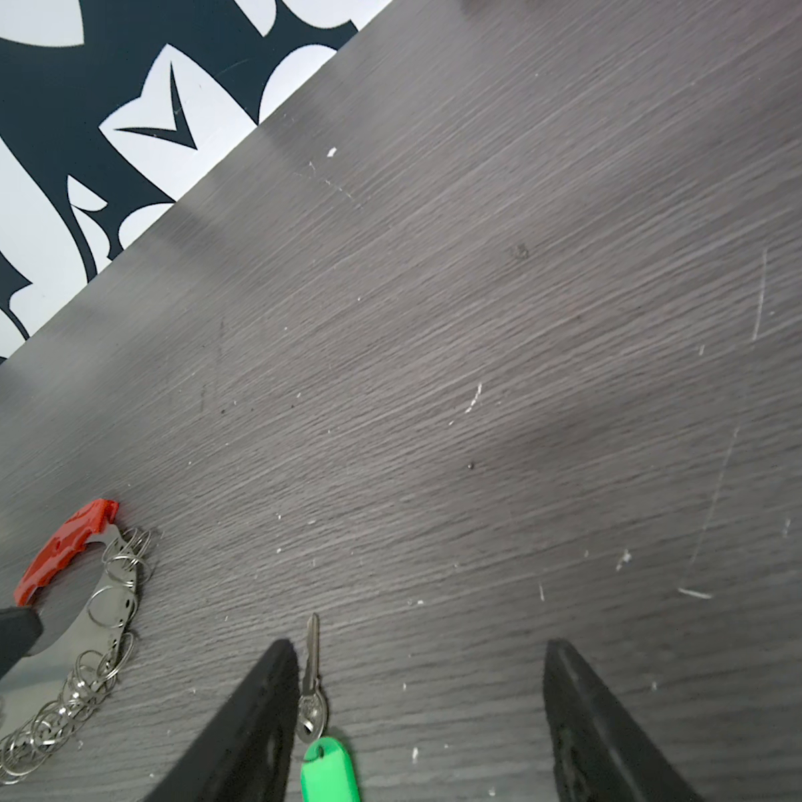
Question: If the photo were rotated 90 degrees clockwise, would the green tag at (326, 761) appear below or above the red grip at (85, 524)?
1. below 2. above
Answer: 1

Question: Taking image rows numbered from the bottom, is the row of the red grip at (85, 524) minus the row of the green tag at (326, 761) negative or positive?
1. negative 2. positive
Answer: 2

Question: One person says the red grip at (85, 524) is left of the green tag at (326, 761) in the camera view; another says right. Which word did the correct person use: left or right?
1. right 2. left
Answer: 2

